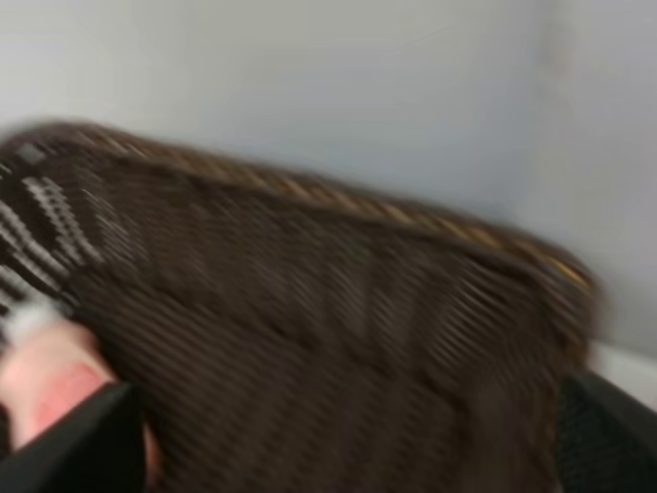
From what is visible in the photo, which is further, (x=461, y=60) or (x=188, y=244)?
(x=188, y=244)

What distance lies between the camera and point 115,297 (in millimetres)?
470

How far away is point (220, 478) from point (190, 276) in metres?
0.14

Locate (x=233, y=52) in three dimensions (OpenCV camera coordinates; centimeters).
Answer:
(-5.7, -11.4, 36.8)

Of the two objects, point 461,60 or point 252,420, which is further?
point 252,420

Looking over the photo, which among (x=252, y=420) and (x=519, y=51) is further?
(x=252, y=420)

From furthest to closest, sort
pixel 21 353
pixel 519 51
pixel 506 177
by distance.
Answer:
1. pixel 21 353
2. pixel 506 177
3. pixel 519 51

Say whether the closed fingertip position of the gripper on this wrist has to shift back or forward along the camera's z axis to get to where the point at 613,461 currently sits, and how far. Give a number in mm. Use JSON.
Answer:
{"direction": "back", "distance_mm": 23}

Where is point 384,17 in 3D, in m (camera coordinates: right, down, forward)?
(0.026, -0.112, 0.306)

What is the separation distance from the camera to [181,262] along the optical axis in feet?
1.47

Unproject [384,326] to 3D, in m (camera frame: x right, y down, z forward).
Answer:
(0.033, 0.049, 0.391)

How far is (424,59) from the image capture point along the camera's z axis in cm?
31.8

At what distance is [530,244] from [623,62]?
92 mm

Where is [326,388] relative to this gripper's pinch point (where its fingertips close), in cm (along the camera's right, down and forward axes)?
(-0.5, 6.4, 29.8)

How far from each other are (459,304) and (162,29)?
0.778 feet

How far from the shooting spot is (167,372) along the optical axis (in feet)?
1.43

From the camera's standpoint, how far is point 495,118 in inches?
13.05

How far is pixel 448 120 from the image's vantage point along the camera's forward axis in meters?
0.35

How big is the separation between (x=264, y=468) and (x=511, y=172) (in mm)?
233

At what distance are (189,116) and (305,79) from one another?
0.11 metres

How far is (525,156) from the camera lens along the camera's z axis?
1.120 feet

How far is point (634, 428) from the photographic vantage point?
9.3 centimetres

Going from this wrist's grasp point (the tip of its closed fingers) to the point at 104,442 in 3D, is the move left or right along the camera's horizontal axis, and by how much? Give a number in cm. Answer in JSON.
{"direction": "left", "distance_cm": 3.9}

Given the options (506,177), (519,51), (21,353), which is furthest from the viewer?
(21,353)

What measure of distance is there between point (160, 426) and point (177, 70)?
231mm

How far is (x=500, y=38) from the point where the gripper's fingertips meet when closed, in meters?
0.23

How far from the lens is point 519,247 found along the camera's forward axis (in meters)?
0.31
